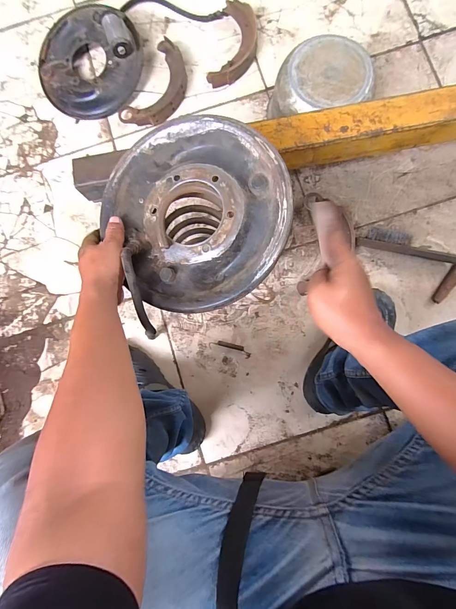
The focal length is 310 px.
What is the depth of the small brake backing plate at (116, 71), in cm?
75.1
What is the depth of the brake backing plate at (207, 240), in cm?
42.0
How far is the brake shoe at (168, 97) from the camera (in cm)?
76.6
